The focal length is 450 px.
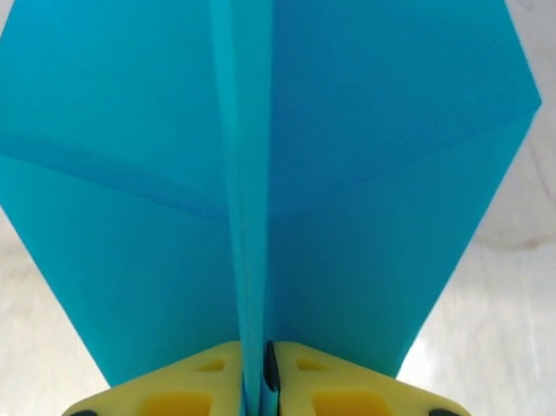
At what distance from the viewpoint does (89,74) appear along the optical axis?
0.075 m

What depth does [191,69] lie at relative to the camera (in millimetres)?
73

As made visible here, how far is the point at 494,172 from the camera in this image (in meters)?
0.076

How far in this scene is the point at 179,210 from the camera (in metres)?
0.080

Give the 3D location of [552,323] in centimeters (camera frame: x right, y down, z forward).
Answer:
(7.5, 3.2, 12.7)

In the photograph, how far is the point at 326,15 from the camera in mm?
70

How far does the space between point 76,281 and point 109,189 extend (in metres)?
0.020

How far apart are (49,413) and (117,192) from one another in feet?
0.391

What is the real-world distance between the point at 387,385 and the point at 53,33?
3.12 inches

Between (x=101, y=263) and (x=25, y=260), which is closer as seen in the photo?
(x=101, y=263)

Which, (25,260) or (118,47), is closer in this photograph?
(118,47)

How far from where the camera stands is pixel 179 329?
8.5 centimetres

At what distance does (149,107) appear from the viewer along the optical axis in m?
0.076

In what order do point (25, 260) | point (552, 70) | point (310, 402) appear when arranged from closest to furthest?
1. point (310, 402)
2. point (552, 70)
3. point (25, 260)

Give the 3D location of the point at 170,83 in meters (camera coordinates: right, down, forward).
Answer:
(-0.018, -0.021, 0.075)

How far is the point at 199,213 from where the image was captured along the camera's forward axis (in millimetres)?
79

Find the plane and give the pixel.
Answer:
(259, 149)
